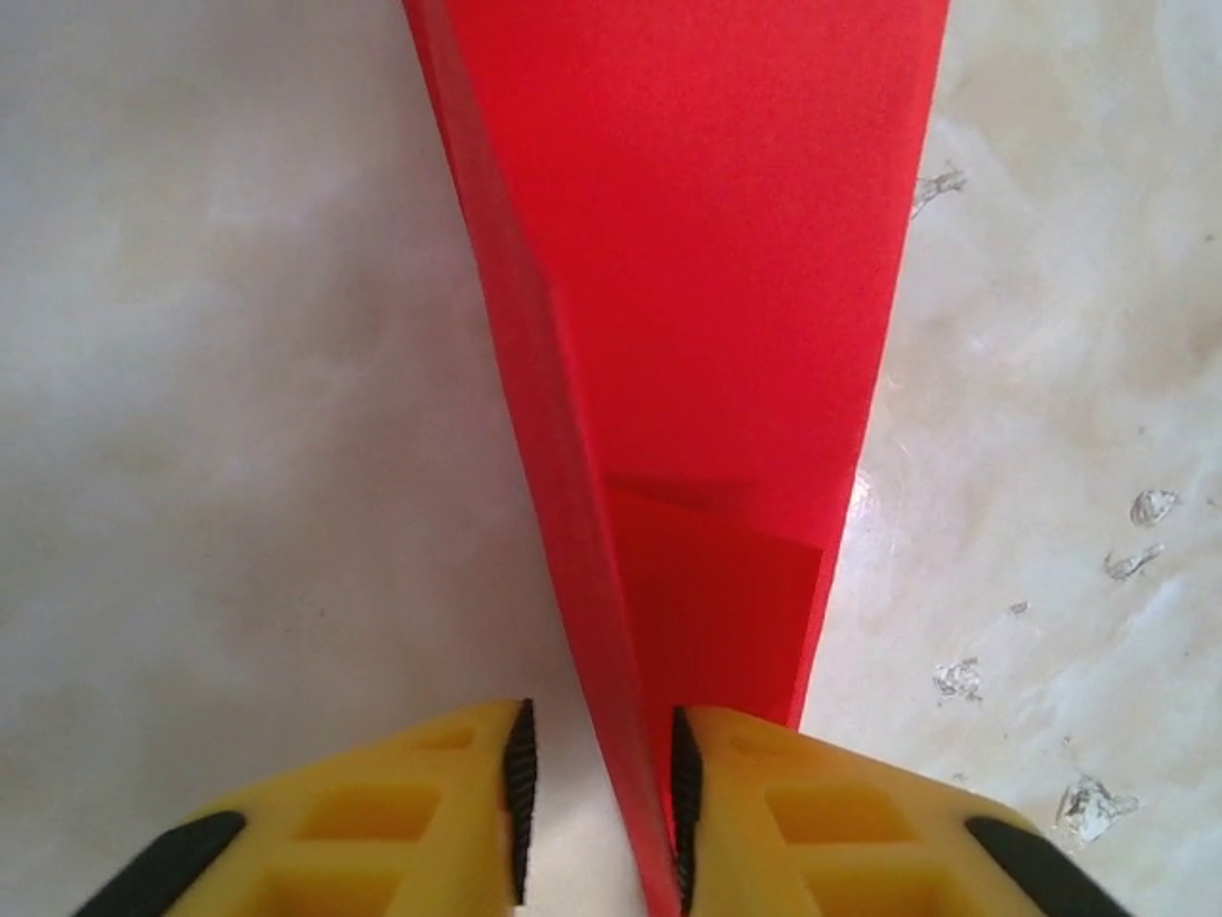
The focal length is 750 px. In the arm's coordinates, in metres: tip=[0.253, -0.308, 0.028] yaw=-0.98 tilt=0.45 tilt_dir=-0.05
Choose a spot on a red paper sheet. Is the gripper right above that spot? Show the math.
Red paper sheet: pixel (684, 172)
Spot straight below the gripper: (579, 697)
Offset right in the picture ~ 0.012 m
Offset up in the picture ~ 0.072 m
Picture right, in the arm's axes = (cos(yaw), sin(yaw)) = (cos(-0.98), sin(-0.98)) = (0.557, -0.830)
Picture up, in the arm's axes = (-sin(yaw), cos(yaw)) = (0.830, 0.557)
Move = offset right * picture right + offset up * picture up = 0.012 * (0.557, -0.830) + 0.072 * (0.830, 0.557) = (0.066, 0.030) m
Goal = tip + move = (0.253, -0.308) + (0.066, 0.030) = (0.319, -0.278) m
Distance to move = sqrt(0.066**2 + 0.030**2) = 0.072 m
Lined up (within 0.02 m)? 0.072 >= 0.02, so no
